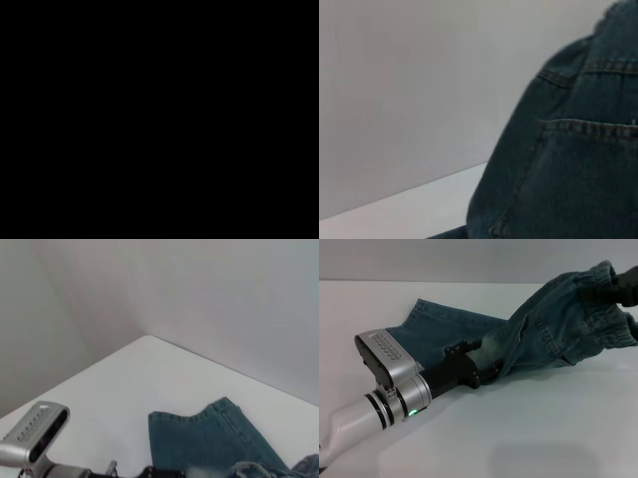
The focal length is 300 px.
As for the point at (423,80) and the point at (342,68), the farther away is the point at (423,80).
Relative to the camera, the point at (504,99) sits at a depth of 57.7 centimetres.
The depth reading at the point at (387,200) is 42.0 centimetres.
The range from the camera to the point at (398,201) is 41.8 centimetres.
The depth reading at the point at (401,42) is 39.1 centimetres.
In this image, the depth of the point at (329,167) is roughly 35.7 centimetres.
